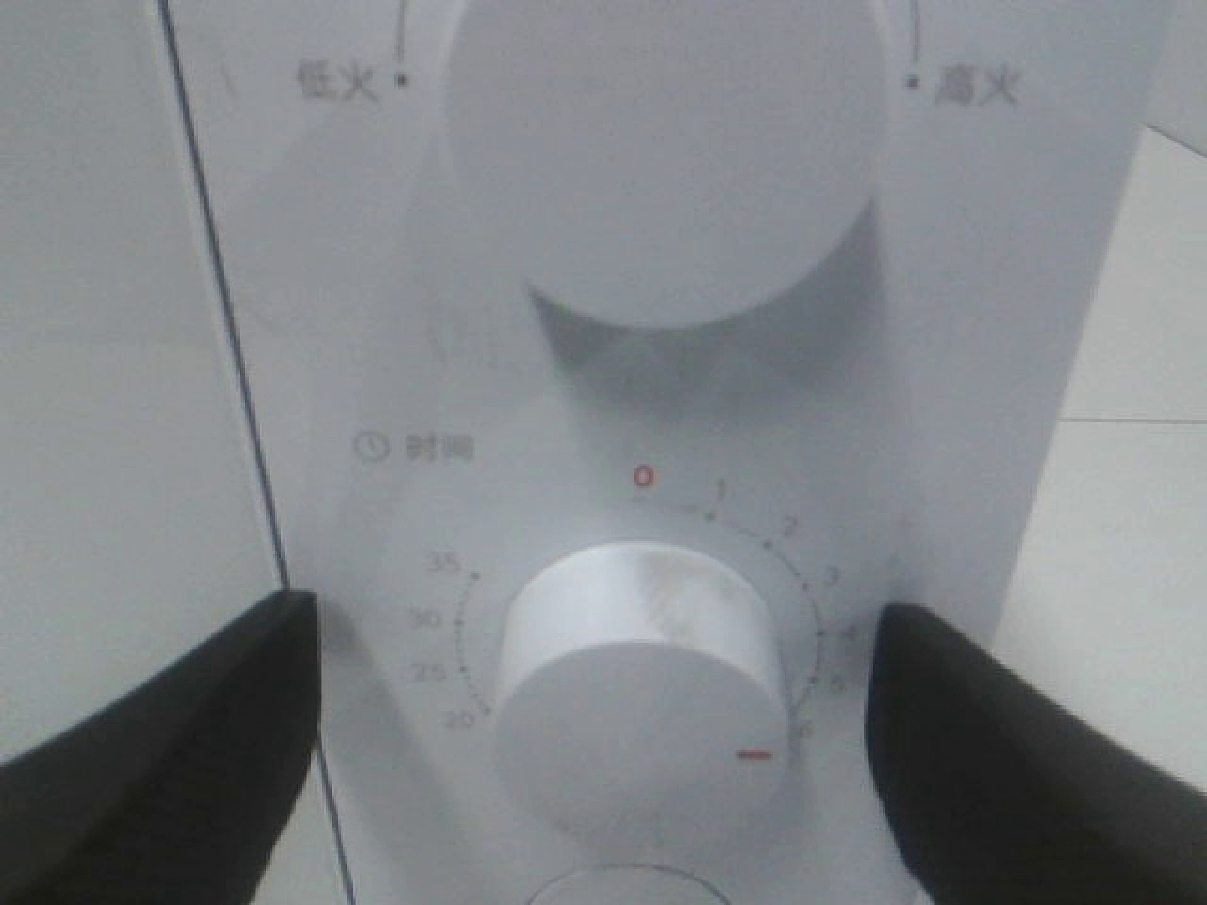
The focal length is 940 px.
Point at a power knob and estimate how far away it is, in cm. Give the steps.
Location: (662, 151)
Edge pixels: (453, 164), (874, 164)
Size in the image = 874 - 453 = 421 px
Real size ≈ 3.5 cm
Depth = focal length * real size / size in the image = 940 * 3.5 / 421 = 7.8 cm
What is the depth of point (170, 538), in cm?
17.8
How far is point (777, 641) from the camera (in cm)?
12.2
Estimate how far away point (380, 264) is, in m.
0.101
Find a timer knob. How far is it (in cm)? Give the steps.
Location: (630, 679)
Edge pixels: (496, 686), (783, 686)
Size in the image = 783 - 496 = 287 px
Real size ≈ 3.4 cm
Depth = focal length * real size / size in the image = 940 * 3.4 / 287 = 11.1 cm
